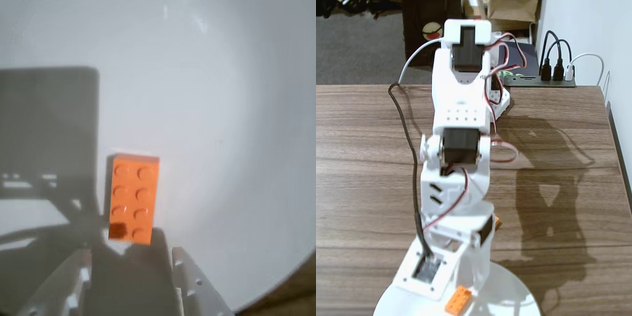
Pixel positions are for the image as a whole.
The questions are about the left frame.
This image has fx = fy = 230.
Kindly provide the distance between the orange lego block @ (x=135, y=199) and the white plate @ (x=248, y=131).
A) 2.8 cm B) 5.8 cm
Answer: B)
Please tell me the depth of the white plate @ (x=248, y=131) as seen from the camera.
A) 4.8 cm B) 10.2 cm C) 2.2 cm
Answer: B)
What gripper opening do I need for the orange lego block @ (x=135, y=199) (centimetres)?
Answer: 2.0 cm
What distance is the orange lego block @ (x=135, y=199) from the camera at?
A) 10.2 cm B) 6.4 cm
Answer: A)
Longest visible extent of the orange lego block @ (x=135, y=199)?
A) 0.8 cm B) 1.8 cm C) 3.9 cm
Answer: C)
